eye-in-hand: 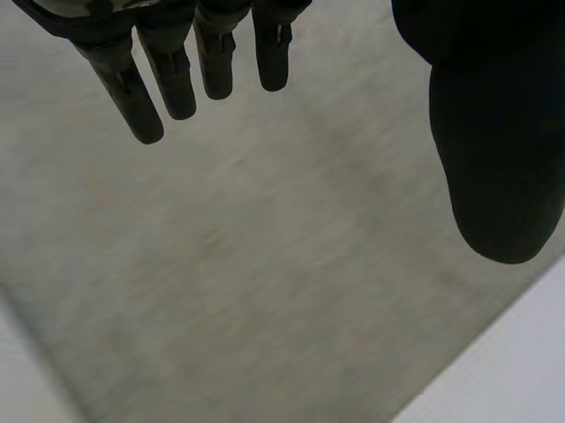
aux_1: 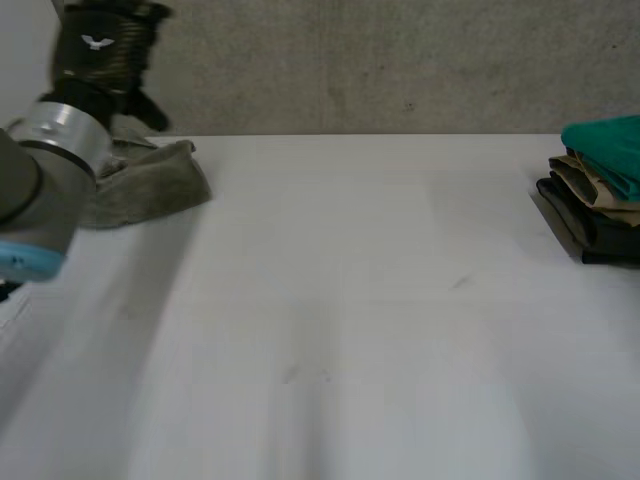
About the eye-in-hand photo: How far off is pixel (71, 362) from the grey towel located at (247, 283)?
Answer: 295 mm
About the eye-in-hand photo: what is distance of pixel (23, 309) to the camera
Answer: 534 mm
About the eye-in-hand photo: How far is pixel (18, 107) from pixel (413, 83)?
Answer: 706 mm
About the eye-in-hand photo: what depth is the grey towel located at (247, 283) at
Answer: 569 mm
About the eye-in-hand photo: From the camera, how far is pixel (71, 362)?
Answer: 528 mm
